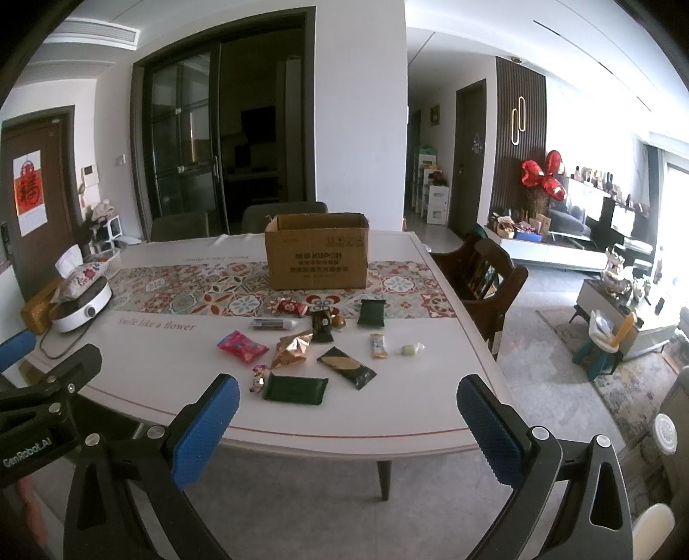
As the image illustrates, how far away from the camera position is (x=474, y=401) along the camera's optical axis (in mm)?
89

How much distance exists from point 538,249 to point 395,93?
2.019 metres

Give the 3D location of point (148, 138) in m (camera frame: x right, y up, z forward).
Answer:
(-1.634, 1.286, 1.407)

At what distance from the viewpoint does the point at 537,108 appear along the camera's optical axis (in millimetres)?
1709

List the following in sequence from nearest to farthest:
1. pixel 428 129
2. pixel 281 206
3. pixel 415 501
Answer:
pixel 415 501 < pixel 281 206 < pixel 428 129

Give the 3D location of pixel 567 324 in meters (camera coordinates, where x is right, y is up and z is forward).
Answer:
(1.787, -0.224, 1.614)

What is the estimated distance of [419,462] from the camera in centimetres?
88.8

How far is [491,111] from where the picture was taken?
1.943m

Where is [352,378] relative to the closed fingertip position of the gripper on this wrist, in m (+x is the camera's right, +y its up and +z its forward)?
(0.004, -0.087, 0.261)

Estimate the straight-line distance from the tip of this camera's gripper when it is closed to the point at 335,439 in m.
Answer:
0.229

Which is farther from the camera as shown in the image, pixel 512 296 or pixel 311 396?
pixel 512 296

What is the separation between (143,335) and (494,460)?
64.7 centimetres

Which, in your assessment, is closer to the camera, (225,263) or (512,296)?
(512,296)

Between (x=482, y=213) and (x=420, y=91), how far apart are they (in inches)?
103.67

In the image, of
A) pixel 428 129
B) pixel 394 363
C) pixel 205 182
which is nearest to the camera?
pixel 394 363

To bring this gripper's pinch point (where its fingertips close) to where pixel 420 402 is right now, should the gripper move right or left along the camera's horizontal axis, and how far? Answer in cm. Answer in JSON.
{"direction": "right", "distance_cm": 10.3}

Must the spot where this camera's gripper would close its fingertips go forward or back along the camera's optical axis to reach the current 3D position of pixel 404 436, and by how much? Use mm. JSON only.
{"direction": "forward", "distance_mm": 177}

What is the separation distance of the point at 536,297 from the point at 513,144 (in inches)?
61.23

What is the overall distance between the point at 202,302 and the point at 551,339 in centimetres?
205.2

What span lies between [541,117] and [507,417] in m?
3.254

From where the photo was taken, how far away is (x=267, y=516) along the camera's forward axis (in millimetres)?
681

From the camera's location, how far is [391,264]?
0.755m

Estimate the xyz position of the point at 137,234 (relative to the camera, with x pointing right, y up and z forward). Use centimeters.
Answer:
(-185.2, 54.5, 173.9)

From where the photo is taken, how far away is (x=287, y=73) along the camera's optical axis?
4.381ft

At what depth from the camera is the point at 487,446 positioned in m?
0.075

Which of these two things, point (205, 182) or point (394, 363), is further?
point (205, 182)

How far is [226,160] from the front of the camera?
1.654m
